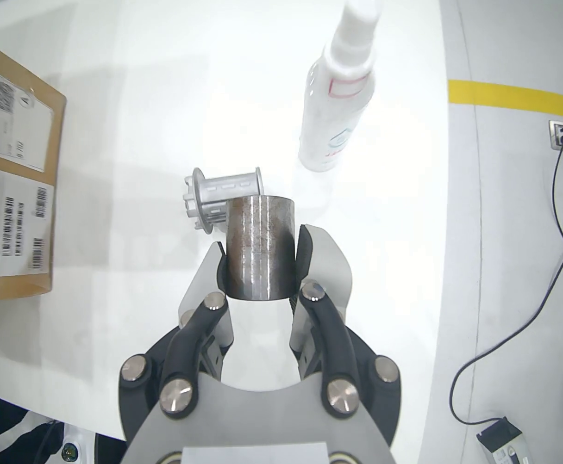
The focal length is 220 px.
Tell me how far into the scene the short steel cylinder at (x=259, y=239) sits, measured from the camera. Answer: 109 millimeters.
From the viewpoint of this shot, is pixel (x=241, y=350) under 300 millimeters away? Answer: Yes.
What's nearer the camera in this picture, pixel (x=496, y=111) or pixel (x=133, y=341)? Answer: Pixel (x=133, y=341).
Please report the distance between the lens and pixel (x=209, y=366). Answer: 74 millimeters.
